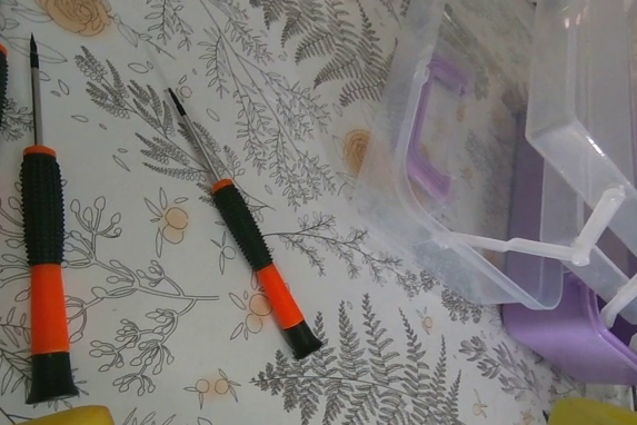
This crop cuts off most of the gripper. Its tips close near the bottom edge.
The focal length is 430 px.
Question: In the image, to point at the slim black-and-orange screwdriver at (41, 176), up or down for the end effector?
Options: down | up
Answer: up

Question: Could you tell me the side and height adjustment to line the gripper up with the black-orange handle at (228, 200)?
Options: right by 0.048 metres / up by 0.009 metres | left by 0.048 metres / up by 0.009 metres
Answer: left by 0.048 metres / up by 0.009 metres

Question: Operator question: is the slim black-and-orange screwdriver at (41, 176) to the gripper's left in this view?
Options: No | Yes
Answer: Yes

